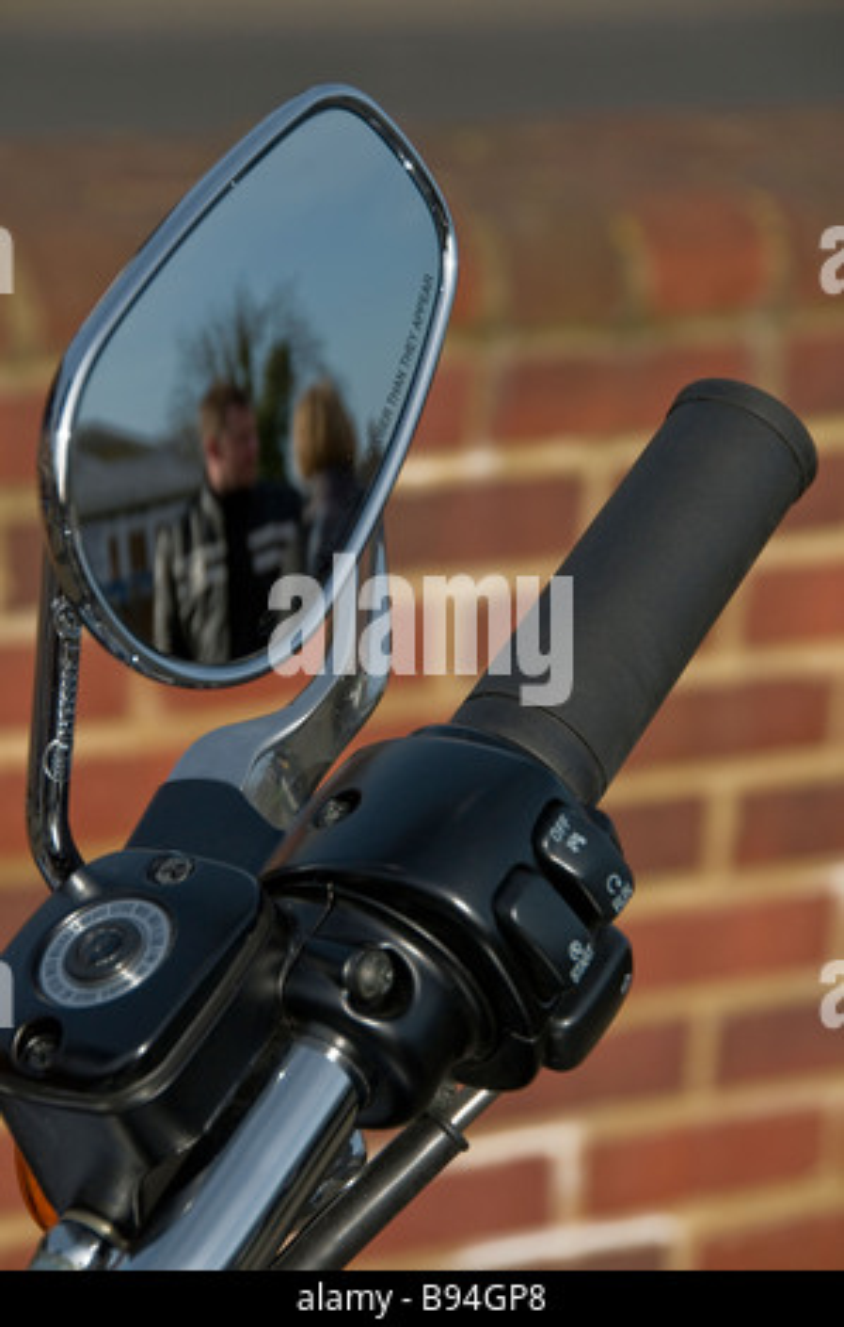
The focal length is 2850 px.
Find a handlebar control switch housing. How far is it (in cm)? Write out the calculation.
Position in the image: (453, 916)
Edges: (405, 741), (501, 1088)
Apparent span = √((501 - 405)² + (1088 - 741)²) = 360 px
Physical span ≈ 7.8 cm
Depth = focal length × physical span / apparent span = 2850 × 7.8 / 360 = 61.8 cm
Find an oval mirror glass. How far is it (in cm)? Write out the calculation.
Position in the image: (246, 391)
Edges: (134, 662), (376, 108)
Apparent span = √((376 - 134)² + (662 - 108)²) = 605 px
Physical span ≈ 13.7 cm
Depth = focal length × physical span / apparent span = 2850 × 13.7 / 605 = 64.5 cm
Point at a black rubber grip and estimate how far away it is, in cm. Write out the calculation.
Position in the image: (650, 583)
Edges: (532, 752), (769, 396)
Apparent span = √((769 - 532)² + (752 - 396)²) = 428 px
Physical span ≈ 10.4 cm
Depth = focal length × physical span / apparent span = 2850 × 10.4 / 428 = 69.3 cm
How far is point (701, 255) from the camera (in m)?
1.003
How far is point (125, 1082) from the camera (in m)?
0.583
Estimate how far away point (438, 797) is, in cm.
62.5
